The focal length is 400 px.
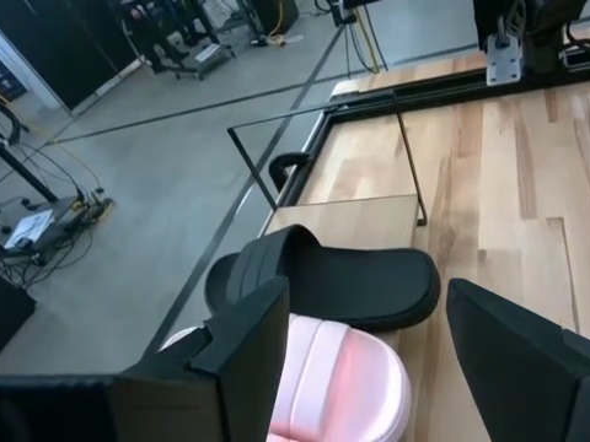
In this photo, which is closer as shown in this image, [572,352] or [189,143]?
[572,352]

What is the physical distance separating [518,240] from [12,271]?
3.180 meters

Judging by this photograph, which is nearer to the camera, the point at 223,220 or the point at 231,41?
the point at 223,220

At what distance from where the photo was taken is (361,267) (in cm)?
38.2

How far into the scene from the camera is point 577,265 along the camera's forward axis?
1.196 feet

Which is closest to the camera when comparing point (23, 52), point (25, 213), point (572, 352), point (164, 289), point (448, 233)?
point (572, 352)

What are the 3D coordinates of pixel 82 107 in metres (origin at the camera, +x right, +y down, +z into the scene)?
(-2.753, -1.487, 5.475)

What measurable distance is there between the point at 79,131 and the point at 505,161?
5.177m

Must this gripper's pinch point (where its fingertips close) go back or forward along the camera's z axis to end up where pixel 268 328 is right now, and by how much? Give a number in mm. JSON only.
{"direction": "back", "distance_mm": 25}

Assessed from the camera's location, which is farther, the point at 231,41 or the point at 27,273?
the point at 231,41

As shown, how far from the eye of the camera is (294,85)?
3.386 m

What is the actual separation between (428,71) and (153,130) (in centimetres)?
357.5

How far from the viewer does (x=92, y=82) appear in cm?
533.5

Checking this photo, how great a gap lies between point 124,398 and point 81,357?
2276 millimetres

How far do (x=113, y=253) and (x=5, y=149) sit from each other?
3.526ft

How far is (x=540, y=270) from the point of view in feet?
1.238

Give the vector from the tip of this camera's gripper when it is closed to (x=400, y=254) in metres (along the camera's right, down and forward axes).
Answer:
(0.080, 0.012, 0.264)

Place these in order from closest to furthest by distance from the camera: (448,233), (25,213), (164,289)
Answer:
(448,233) → (164,289) → (25,213)

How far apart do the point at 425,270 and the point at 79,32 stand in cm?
592.5

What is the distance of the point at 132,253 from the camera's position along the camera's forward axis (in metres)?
2.479

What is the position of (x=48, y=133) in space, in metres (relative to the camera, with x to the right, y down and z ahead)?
(-2.929, -1.051, 5.039)

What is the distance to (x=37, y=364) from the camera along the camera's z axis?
208.0cm

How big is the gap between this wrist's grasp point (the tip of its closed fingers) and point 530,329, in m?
0.045

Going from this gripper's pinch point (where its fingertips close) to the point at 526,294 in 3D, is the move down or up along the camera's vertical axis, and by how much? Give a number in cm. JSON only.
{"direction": "down", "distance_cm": 5.1}

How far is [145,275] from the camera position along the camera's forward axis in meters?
2.261

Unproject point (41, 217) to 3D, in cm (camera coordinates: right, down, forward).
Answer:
(-183.4, -2.1, 306.3)

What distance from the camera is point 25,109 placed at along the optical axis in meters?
5.519
